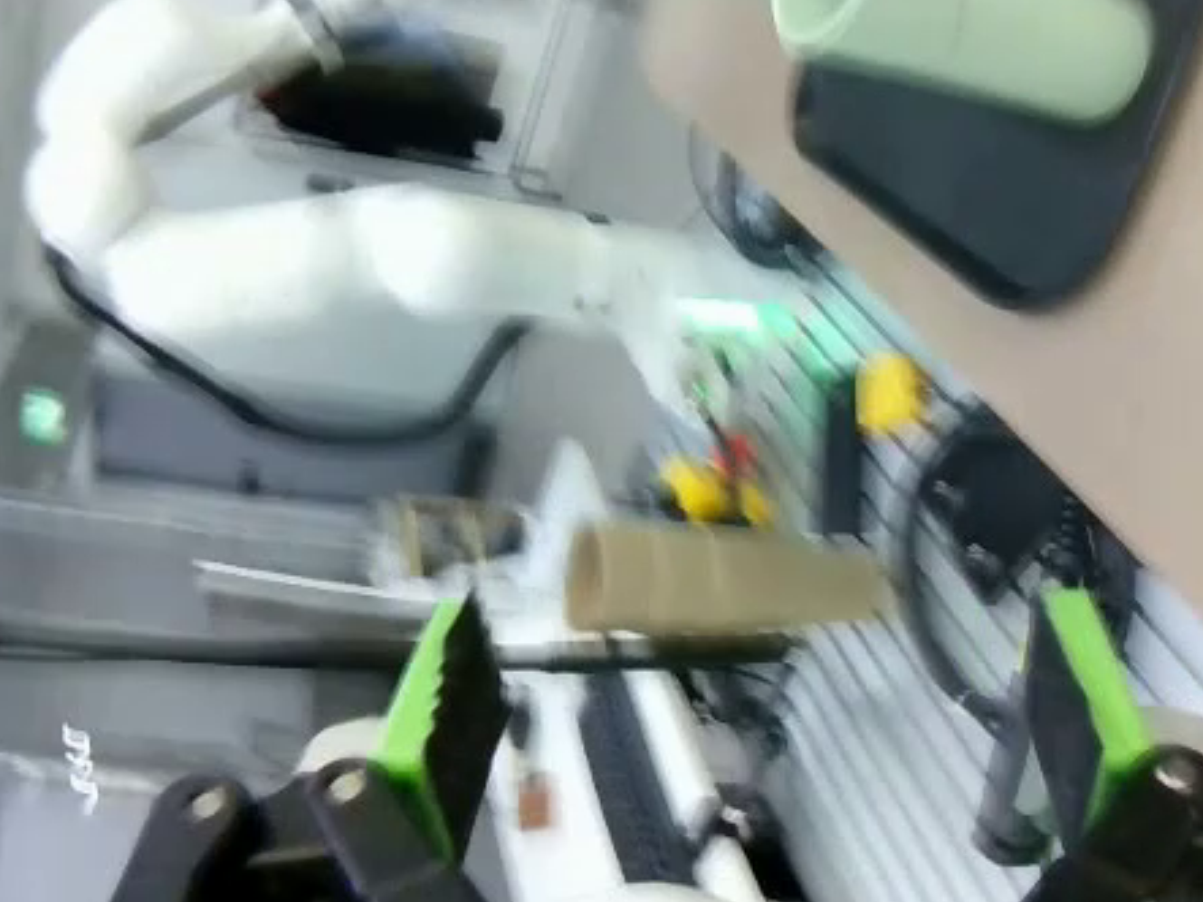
### Which one is farther, camera-wise: the black tray @ 1016,199 or the cardboard tube @ 642,574?
That would be the cardboard tube.

### Could you tell me the width of the cardboard tube @ 642,574?
Around 79 mm, I'd say.

### In three-dimensional space, how far apart are the cardboard tube @ 642,574 and the black tray @ 1016,199?
Straight line: 365 mm.

